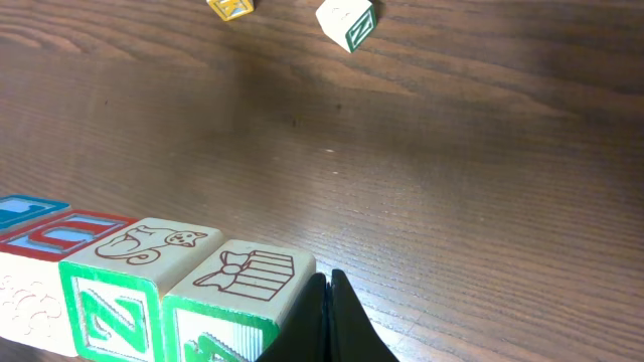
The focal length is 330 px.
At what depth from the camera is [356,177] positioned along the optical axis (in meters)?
0.24

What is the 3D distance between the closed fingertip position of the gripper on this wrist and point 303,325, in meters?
0.03

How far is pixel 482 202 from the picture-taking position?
0.22 m

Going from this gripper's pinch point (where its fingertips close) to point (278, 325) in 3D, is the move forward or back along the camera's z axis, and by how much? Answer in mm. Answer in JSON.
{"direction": "back", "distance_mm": 21}

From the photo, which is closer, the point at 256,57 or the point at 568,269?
the point at 568,269

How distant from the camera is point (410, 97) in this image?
0.24 metres

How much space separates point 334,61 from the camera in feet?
0.85

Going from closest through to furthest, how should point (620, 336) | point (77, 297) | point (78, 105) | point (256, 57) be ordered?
point (77, 297) → point (620, 336) → point (256, 57) → point (78, 105)

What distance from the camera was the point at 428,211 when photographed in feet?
0.75

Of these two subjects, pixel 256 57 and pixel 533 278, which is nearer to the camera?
pixel 533 278

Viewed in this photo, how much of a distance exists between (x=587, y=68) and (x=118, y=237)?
277 millimetres

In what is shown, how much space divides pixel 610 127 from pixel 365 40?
173mm

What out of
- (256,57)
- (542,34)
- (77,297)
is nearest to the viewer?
(77,297)

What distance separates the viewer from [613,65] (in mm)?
208

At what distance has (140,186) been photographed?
29.4 centimetres

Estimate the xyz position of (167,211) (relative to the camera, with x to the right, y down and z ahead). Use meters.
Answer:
(-0.132, 0.028, 0.283)

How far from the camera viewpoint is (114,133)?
0.31 metres

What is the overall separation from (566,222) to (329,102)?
7.08 inches

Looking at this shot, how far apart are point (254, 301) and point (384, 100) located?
0.20 m

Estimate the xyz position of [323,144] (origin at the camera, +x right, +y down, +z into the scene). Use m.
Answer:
(0.004, -0.027, 0.253)

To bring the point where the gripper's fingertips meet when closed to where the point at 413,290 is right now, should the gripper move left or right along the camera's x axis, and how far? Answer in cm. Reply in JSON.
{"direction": "right", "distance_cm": 6.5}

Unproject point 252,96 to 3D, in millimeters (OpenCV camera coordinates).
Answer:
(-56, -70, 275)

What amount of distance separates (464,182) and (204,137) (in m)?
0.21

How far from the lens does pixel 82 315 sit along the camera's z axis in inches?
3.38

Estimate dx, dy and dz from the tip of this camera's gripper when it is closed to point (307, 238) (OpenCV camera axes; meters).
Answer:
(-0.009, 0.010, 0.153)

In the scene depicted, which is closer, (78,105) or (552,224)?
(552,224)

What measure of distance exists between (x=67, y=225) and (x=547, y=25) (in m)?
0.29
